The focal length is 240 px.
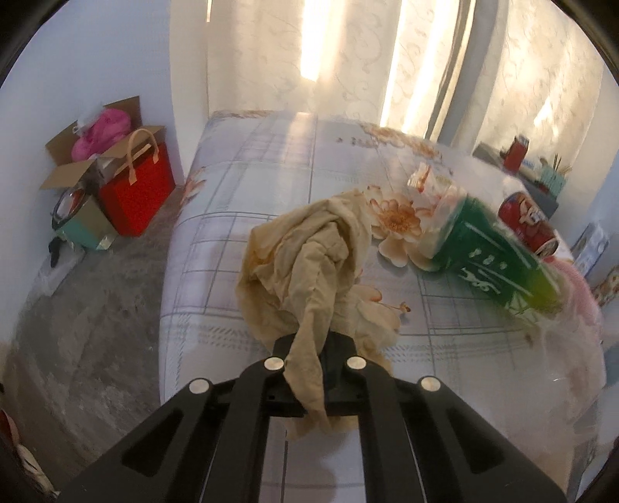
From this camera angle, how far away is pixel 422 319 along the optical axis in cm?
15.5

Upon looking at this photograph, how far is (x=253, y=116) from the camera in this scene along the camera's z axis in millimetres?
379

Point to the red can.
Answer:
(528, 224)

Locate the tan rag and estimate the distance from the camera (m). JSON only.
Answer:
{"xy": [309, 263], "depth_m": 0.101}

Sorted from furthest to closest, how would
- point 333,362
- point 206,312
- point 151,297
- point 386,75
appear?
point 386,75 → point 151,297 → point 206,312 → point 333,362

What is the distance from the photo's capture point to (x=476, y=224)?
0.454ft

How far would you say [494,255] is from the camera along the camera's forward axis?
0.446 ft

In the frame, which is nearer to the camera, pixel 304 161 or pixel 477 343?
pixel 477 343

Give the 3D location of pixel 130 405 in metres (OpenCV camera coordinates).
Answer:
(-0.481, 0.395, 0.408)

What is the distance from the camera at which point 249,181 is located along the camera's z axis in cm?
23.4

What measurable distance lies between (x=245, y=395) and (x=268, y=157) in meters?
0.27

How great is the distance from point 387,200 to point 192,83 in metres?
0.95

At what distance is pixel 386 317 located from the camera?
140mm

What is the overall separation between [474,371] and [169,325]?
22.0 cm

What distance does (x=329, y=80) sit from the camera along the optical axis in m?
0.76

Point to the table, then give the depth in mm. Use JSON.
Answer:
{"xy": [252, 181], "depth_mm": 234}

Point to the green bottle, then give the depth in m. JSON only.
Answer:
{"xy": [491, 255], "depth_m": 0.137}

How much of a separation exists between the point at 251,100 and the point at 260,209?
3.064ft

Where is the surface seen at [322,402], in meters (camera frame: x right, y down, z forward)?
(0.004, 0.045, 0.064)

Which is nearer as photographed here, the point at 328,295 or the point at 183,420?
the point at 183,420

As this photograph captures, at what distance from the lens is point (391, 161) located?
1.022 ft
